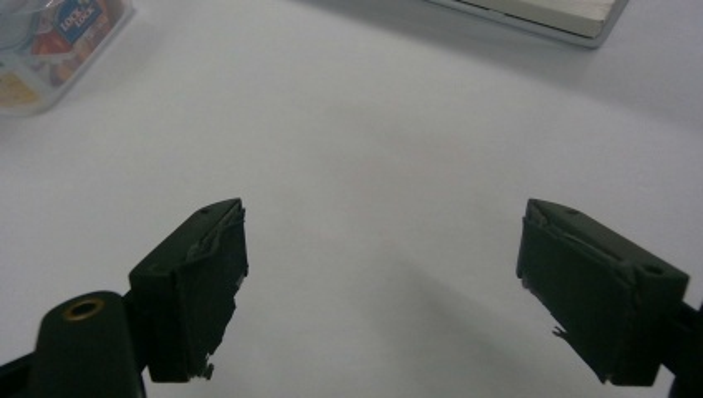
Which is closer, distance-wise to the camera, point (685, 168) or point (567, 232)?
point (567, 232)

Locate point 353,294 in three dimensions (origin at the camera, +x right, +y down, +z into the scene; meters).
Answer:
(0.001, 0.039, 0.146)

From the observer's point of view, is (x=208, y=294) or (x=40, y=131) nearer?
(x=208, y=294)

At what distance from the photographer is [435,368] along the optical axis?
0.131m

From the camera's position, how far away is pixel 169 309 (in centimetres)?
6.6

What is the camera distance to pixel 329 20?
0.234 meters

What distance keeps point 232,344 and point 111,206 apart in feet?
0.314

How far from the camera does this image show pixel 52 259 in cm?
16.3

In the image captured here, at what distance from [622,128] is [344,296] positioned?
156 mm

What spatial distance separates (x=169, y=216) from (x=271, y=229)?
0.051 m

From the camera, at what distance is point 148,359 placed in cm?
6.8

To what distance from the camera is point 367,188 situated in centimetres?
17.0

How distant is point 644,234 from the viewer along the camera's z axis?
14.8cm

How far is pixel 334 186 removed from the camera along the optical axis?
6.76 inches

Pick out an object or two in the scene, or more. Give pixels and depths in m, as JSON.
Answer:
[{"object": "container", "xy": [48, 42], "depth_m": 0.204}]

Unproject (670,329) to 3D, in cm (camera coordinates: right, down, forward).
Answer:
(5.7, 2.3, 6.3)

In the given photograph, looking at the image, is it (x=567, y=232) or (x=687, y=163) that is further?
(x=687, y=163)

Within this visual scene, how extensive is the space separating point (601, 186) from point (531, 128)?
41mm
